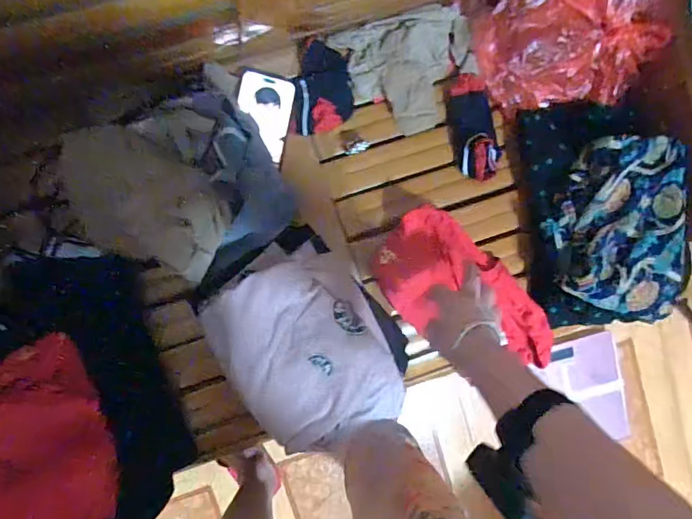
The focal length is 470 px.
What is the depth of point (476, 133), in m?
0.661
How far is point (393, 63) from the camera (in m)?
0.660
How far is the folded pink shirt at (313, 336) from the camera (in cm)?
60.7
